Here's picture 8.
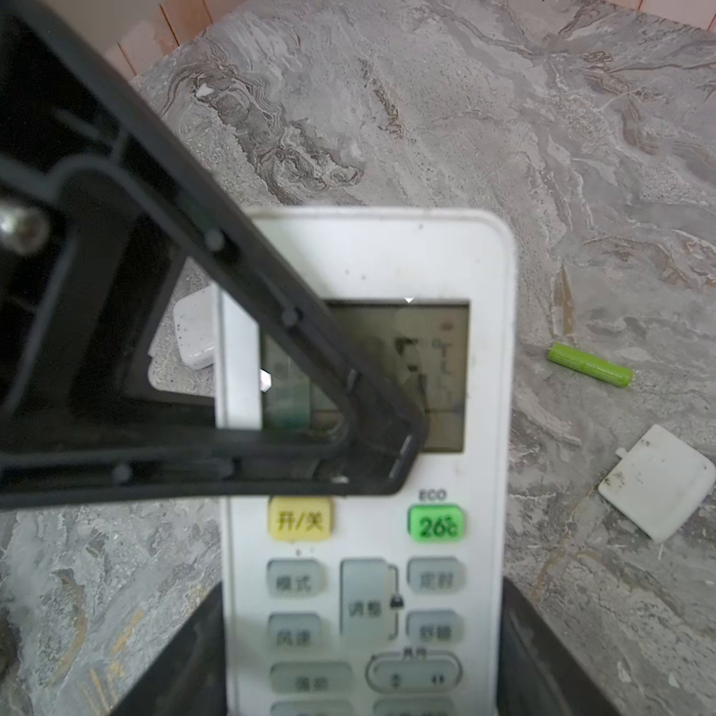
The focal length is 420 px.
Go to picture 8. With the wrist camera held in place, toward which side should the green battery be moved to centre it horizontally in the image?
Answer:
Left.
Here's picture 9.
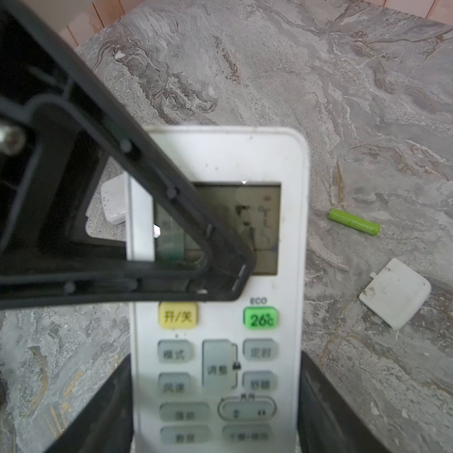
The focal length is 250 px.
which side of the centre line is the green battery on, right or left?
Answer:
Right.
